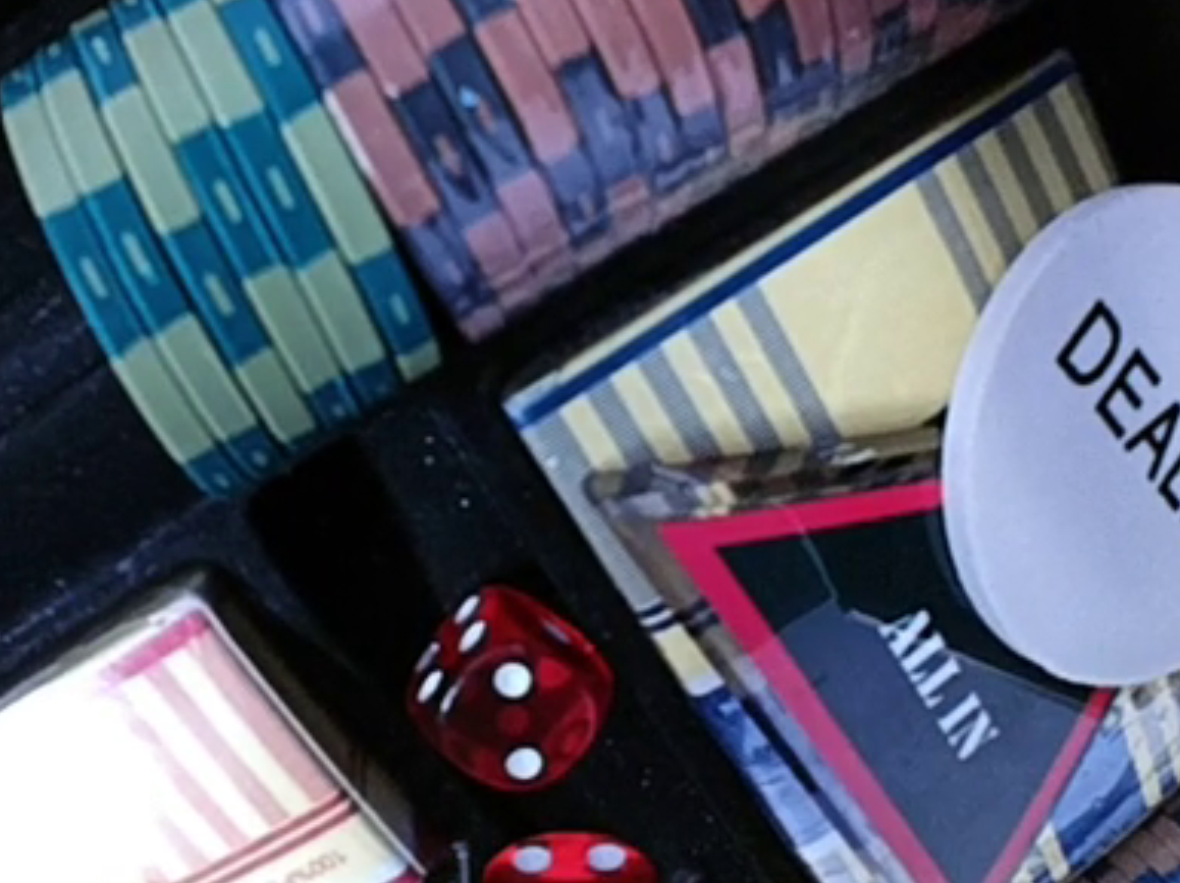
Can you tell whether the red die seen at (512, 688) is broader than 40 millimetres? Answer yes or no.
No

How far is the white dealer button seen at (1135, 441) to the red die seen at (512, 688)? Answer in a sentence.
The estimated distance from the red die seen at (512, 688) to the white dealer button seen at (1135, 441) is 62 millimetres.

